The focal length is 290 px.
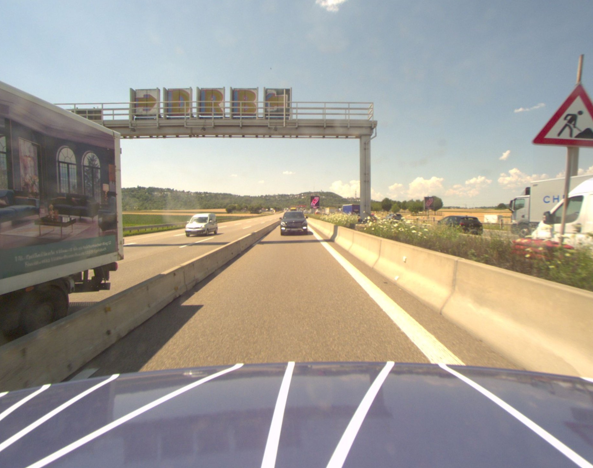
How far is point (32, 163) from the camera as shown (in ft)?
11.0

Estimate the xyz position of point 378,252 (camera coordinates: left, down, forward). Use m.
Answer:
(-2.18, 0.48, 7.92)

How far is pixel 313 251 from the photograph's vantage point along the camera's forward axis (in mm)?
12623

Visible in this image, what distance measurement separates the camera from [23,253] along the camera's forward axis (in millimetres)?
3265

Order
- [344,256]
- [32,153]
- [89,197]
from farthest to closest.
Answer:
[344,256]
[89,197]
[32,153]

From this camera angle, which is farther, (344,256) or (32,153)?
(344,256)

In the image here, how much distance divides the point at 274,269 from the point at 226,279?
1703 millimetres

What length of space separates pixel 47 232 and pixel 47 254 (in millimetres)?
275

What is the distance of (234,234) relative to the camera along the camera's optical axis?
24.6m

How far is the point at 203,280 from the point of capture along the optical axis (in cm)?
708

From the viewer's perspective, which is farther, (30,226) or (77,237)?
(77,237)

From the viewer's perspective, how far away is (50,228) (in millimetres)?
3631

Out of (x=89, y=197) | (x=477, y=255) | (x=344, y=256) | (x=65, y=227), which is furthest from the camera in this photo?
(x=344, y=256)

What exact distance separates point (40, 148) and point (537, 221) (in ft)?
72.7

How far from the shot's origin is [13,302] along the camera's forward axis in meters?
3.17

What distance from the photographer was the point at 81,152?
163 inches

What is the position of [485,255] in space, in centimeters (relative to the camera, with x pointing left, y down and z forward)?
(-363, 40, 572)

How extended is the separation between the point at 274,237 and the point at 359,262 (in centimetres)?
1128

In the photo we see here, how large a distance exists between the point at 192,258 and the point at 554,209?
1880 cm

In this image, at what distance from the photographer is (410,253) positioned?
6374mm

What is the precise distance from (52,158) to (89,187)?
0.74m

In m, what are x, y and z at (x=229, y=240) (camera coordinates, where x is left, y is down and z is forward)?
(4.42, 0.37, 19.21)
